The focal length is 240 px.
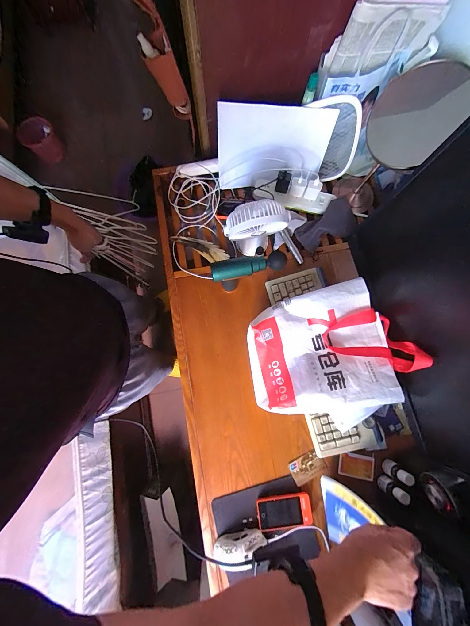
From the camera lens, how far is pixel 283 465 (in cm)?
60.5

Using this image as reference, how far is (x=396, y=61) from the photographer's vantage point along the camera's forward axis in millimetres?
568

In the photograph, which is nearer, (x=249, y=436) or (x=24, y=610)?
(x=24, y=610)

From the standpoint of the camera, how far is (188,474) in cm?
116.5

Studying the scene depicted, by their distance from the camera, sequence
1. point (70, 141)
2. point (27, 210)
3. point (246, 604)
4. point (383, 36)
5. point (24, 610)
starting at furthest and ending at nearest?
point (70, 141) > point (383, 36) > point (27, 210) > point (246, 604) > point (24, 610)

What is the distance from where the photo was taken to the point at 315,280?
669 mm

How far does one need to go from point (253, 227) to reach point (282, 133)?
12.01 inches

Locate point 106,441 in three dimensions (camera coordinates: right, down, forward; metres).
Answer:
(-0.442, 0.443, 0.841)

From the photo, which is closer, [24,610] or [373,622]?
[24,610]

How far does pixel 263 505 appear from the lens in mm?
577

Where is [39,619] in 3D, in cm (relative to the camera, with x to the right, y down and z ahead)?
(-14.4, 22.6, 18.1)

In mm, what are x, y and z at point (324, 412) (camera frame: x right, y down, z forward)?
(218, 242, 596)

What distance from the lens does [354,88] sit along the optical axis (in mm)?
566

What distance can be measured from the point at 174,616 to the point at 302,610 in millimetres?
142

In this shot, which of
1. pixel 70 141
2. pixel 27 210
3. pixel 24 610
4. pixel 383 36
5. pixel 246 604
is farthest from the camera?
pixel 70 141

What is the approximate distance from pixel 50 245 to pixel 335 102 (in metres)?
0.99

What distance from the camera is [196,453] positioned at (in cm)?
61.2

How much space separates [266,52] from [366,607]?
1.35 m

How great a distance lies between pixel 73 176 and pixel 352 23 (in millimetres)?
1832

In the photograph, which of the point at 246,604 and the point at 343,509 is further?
the point at 343,509

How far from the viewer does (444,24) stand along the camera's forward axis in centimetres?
52.2

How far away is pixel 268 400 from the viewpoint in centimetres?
59.4

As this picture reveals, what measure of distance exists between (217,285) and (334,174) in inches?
19.11
